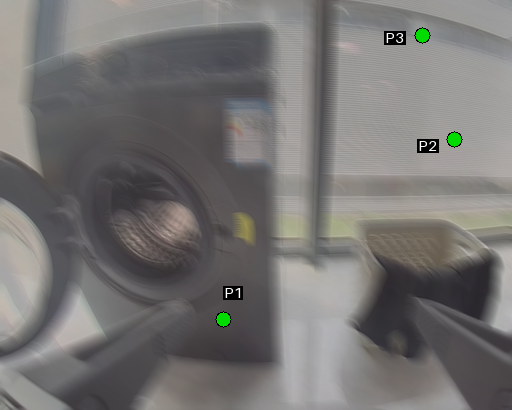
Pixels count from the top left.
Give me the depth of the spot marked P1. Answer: approx. 57.1 cm
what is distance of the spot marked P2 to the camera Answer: approx. 90.6 cm
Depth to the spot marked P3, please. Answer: approx. 74.3 cm
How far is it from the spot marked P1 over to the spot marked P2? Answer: approx. 128.6 cm
